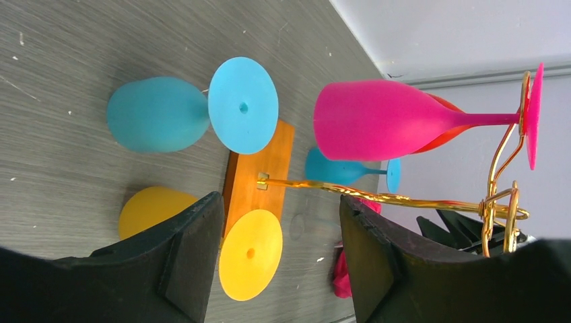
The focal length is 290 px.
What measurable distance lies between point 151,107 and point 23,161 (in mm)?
116

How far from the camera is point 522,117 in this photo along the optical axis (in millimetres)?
201

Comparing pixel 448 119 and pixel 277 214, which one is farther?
pixel 277 214

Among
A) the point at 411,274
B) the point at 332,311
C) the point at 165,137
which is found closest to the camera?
the point at 411,274

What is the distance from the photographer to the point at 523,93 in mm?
200

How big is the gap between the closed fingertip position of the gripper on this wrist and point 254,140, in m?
0.10

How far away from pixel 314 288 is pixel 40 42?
24.07 inches

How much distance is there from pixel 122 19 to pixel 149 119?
128mm

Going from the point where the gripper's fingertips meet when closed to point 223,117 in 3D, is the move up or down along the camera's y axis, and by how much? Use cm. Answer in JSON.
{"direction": "up", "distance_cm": 5.1}

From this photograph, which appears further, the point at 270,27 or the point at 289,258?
the point at 289,258

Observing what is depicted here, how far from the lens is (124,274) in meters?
0.06

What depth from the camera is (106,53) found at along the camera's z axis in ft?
0.96

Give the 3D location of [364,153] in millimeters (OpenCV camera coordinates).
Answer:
(74, -9, 272)

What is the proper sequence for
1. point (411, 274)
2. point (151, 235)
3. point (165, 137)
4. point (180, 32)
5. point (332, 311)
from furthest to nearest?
1. point (332, 311)
2. point (180, 32)
3. point (165, 137)
4. point (151, 235)
5. point (411, 274)

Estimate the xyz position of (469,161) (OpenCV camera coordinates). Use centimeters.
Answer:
(51.2, -0.6, 80.2)

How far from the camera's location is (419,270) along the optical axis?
6.1cm

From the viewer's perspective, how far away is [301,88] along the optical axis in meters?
0.56

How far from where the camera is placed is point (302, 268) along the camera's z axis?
0.60m

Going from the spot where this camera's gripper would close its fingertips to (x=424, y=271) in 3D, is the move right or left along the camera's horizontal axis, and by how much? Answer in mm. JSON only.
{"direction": "right", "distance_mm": 30}

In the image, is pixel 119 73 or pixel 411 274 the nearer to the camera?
pixel 411 274

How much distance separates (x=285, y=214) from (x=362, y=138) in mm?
315

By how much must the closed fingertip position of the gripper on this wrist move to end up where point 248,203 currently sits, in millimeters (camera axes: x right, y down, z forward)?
(-53, 42, 286)

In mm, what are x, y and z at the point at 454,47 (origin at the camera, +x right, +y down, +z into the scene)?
(435, -298, 739)

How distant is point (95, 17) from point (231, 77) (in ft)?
0.60

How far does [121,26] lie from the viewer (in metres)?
0.30

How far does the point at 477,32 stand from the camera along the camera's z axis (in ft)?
2.21
